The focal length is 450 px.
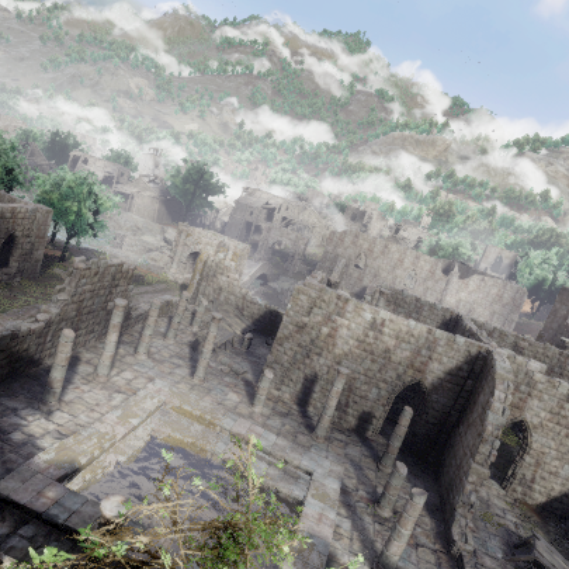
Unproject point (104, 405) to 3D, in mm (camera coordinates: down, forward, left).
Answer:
(5260, 19397, 7810)

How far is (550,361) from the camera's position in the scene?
31.2 metres

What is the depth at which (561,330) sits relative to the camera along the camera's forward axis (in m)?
40.8

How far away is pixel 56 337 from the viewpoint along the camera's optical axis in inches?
825

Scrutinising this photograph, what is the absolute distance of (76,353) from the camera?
22.5 m

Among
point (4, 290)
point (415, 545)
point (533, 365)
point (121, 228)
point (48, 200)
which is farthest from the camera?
point (121, 228)

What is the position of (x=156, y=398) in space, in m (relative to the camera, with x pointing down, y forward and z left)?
(5.27, 20.67, 5.91)

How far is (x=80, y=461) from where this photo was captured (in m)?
15.3

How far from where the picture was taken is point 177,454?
18292 millimetres

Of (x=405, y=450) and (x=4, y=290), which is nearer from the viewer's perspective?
(x=405, y=450)

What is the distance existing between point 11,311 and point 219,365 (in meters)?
14.2

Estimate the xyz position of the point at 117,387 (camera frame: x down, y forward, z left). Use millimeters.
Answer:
(4842, 21033, 7872)

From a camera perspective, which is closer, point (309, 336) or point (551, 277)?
point (309, 336)

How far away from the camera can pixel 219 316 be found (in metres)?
22.9

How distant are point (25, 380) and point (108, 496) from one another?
12.3 meters

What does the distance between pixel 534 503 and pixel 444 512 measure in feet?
22.7

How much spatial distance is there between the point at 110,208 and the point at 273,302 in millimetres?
26740

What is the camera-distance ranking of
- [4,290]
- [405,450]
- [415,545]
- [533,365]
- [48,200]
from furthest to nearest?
[48,200] → [4,290] → [405,450] → [533,365] → [415,545]

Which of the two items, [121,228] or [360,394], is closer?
[360,394]

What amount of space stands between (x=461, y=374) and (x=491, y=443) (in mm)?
5151

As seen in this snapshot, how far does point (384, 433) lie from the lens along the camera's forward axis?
85.3ft

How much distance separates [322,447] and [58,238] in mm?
51141

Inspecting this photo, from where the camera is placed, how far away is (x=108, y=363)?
68.7 ft
